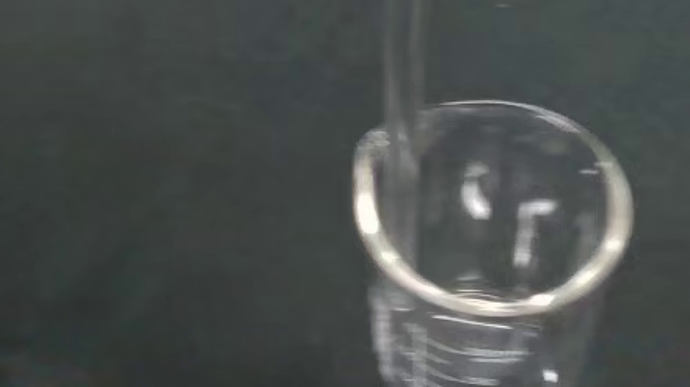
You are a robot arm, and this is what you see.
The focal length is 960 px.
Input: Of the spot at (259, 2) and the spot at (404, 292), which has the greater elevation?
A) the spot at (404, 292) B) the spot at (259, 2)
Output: A
